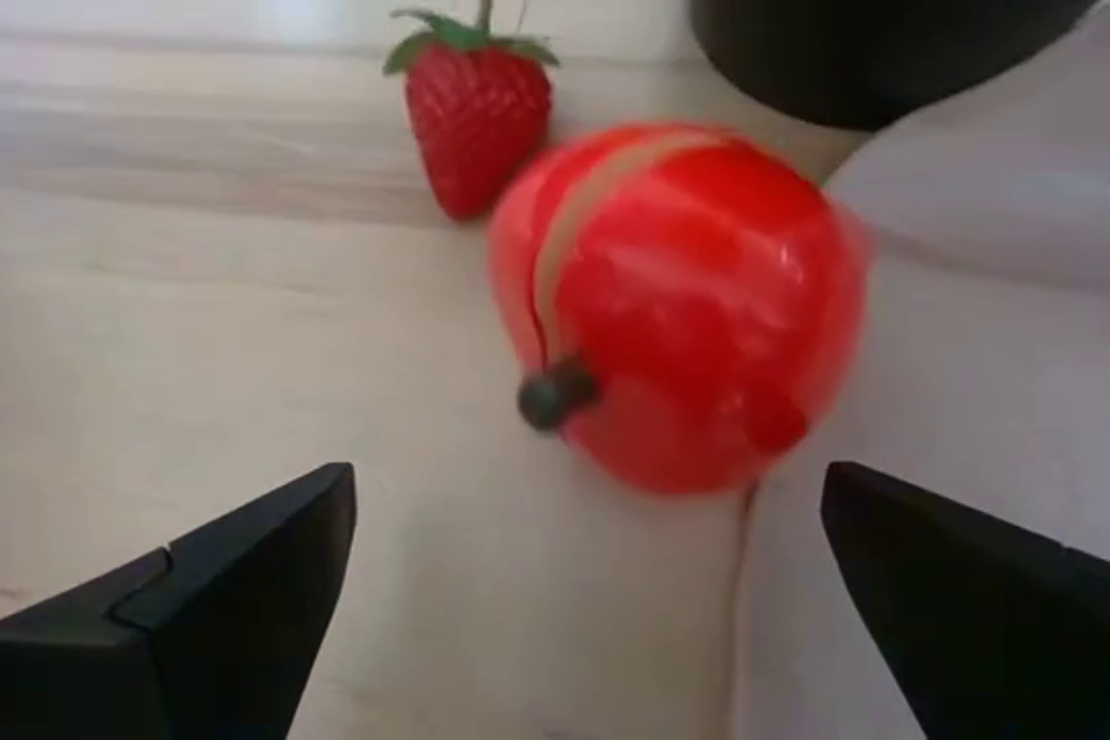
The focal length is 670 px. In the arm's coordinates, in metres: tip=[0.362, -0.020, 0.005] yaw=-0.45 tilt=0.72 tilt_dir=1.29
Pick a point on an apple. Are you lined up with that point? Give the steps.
Apple: pixel (677, 307)
Spot straight below the gripper: (605, 489)
Error right in the picture ≈ 0.011 m
Error up in the picture ≈ 0.018 m
Picture right, in the arm's axes = (cos(yaw), sin(yaw)) = (cos(-0.45), sin(-0.45)) = (0.900, -0.435)
Picture up, in the arm's axes = (-sin(yaw), cos(yaw)) = (0.435, 0.900)
Move = error right * picture right + error up * picture up = 0.011 * (0.900, -0.435) + 0.018 * (0.435, 0.900) = (0.018, 0.011) m
New position = tip + move = (0.362, -0.020) + (0.018, 0.011) = (0.380, -0.009) m
Distance to move = sqrt(0.018^2 + 0.011^2) = 0.021 m
Lined up (within 0.02 m)? 0.021 >= 0.02, so no
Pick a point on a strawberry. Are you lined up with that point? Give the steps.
Strawberry: pixel (477, 112)
Spot straight below the gripper: (605, 489)
Error right in the picture ≈ -0.024 m
Error up in the picture ≈ 0.078 m
Picture right, in the arm's axes = (cos(yaw), sin(yaw)) = (cos(-0.45), sin(-0.45)) = (0.900, -0.435)
Picture up, in the arm's axes = (-sin(yaw), cos(yaw)) = (0.435, 0.900)
Move = error right * picture right + error up * picture up = -0.024 * (0.900, -0.435) + 0.078 * (0.435, 0.900) = (0.012, 0.081) m
New position = tip + move = (0.362, -0.020) + (0.012, 0.081) = (0.374, 0.061) m
Distance to move = sqrt(0.012^2 + 0.081^2) = 0.082 m
Lined up (within 0.02 m)? 0.082 >= 0.02, so no
